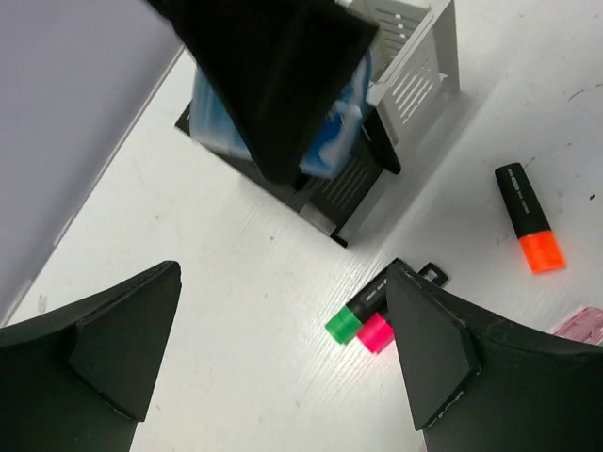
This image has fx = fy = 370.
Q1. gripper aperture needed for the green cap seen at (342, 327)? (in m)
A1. 0.031m

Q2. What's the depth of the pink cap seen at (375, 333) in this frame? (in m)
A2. 0.362m

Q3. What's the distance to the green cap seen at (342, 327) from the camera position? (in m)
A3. 0.376m

